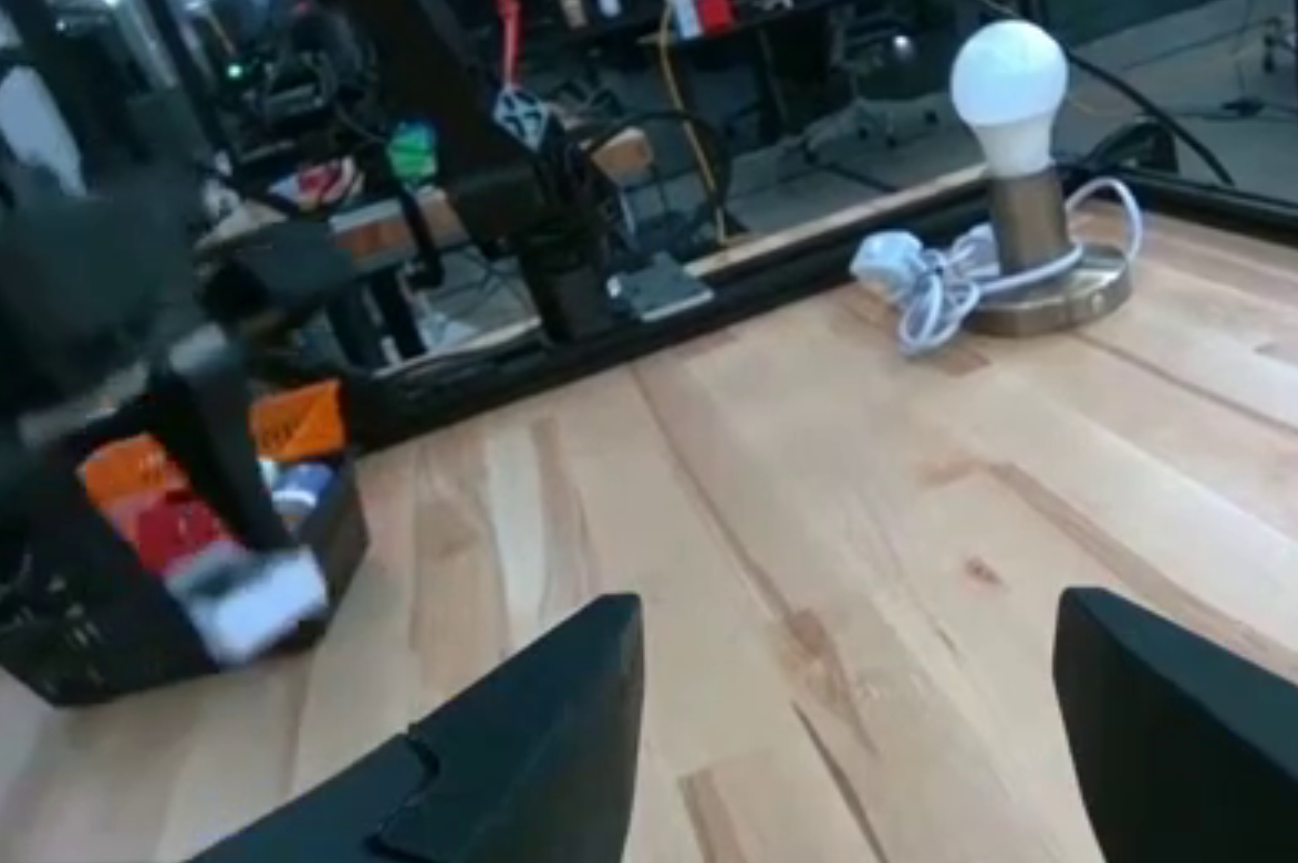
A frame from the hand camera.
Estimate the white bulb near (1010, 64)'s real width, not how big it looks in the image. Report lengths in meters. About 0.058 m
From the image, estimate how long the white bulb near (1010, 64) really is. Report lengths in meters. About 0.082 m
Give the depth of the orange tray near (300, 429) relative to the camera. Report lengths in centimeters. About 58.1 cm
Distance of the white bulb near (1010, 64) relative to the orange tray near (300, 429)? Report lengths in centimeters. About 42.6 cm
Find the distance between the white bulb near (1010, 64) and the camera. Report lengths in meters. About 0.574 m
